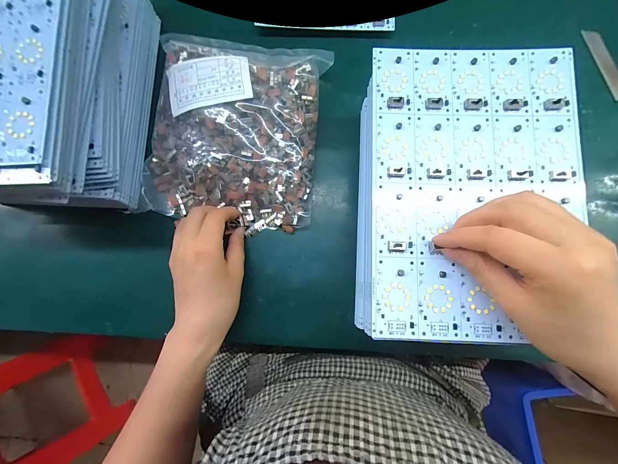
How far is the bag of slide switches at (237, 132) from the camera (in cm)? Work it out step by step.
Opposite edges: (271, 48), (247, 233)
Actual size ≈ 19.9 cm
Apparent size = √((271 - 247)² + (233 - 48)²) = 187 px
Focal length ≈ 270 px
Distance = focal length × actual size / apparent size = 270 × 19.9 / 187 = 28.7 cm
